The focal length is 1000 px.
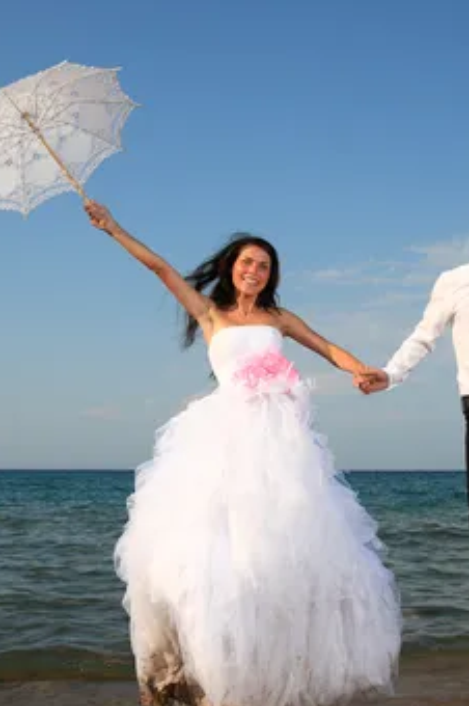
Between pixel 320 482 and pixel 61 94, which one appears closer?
pixel 320 482

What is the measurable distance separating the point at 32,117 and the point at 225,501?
10.3 feet

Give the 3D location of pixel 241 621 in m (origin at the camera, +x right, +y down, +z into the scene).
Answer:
(0.04, 1.43, 5.40)

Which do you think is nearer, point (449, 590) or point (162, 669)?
point (162, 669)

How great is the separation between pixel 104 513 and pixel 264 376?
22917 mm

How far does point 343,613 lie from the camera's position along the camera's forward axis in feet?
18.5

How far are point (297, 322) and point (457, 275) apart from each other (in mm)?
1144

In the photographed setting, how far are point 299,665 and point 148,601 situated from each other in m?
0.93

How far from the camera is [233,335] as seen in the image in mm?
6283

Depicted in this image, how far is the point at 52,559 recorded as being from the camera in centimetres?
1460

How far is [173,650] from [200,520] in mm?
813

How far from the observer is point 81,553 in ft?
50.9

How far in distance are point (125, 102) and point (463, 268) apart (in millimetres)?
2858

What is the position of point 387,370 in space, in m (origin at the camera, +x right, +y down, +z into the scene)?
(0.98, 0.11, 6.37)

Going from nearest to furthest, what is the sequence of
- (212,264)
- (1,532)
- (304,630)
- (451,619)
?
(304,630)
(212,264)
(451,619)
(1,532)

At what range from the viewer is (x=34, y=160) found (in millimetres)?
6995

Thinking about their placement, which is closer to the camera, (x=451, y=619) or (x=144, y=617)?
(x=144, y=617)

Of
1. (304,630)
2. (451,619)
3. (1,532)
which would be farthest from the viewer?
(1,532)

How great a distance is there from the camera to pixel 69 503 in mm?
35022

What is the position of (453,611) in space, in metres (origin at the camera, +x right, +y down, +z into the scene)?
(2.24, 2.64, 10.19)

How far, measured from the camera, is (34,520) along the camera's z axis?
77.6 ft

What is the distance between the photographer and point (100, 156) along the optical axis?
7.11 metres

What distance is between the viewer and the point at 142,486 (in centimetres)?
612
